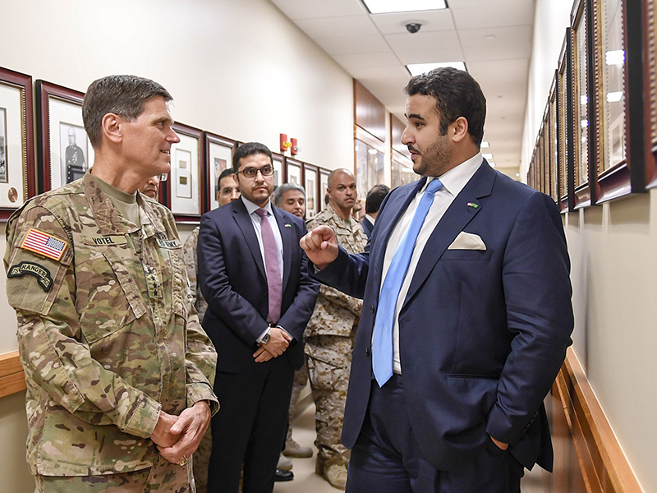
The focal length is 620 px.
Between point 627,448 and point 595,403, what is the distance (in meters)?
0.45

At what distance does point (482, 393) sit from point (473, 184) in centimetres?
57

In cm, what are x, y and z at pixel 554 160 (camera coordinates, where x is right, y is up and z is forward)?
(118, 45, 325)

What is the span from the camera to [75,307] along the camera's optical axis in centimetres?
158

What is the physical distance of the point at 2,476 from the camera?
2324 millimetres

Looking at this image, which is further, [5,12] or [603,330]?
[5,12]

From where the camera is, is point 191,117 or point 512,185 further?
point 191,117

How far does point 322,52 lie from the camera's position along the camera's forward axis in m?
7.05

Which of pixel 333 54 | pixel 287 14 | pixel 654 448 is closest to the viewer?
pixel 654 448

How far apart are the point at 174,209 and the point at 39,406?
2.18 metres

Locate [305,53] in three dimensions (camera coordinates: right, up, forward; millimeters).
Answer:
(-235, 2000, 6410)

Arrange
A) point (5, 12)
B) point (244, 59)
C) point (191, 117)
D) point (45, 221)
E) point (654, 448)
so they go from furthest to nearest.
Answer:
point (244, 59) > point (191, 117) > point (5, 12) > point (45, 221) > point (654, 448)

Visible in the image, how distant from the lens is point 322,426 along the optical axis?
3.76m

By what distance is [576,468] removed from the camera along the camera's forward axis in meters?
1.77

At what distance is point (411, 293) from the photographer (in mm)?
1682

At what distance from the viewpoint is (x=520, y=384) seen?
60.5 inches

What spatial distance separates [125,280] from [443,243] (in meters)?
0.86

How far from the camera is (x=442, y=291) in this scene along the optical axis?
164 cm

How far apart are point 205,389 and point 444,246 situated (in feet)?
2.69

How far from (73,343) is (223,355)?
143 centimetres

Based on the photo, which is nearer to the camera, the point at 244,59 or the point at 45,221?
the point at 45,221

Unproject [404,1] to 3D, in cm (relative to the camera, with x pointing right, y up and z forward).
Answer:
(68, 220, 556)

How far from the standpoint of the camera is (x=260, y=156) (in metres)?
3.10
